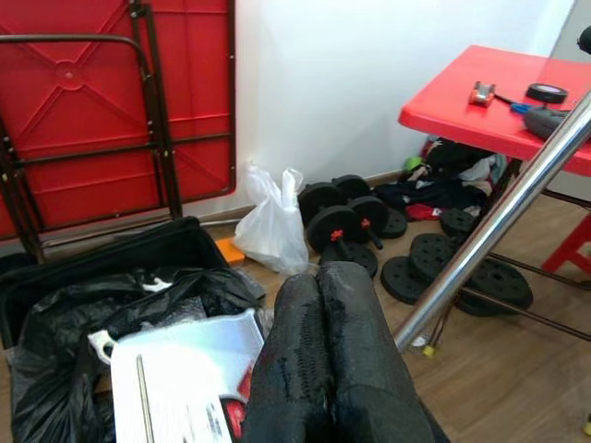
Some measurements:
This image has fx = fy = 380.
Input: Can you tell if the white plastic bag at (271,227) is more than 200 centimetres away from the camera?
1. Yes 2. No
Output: 2
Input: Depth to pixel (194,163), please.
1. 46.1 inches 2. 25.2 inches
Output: 1
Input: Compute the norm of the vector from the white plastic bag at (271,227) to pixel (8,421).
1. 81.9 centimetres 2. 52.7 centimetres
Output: 1
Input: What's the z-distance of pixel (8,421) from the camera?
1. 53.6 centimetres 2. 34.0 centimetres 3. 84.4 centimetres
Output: 3
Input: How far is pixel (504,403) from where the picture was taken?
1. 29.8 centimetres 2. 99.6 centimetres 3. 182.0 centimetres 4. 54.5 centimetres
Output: 2
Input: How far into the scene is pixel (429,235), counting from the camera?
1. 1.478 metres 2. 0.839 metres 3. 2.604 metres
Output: 1
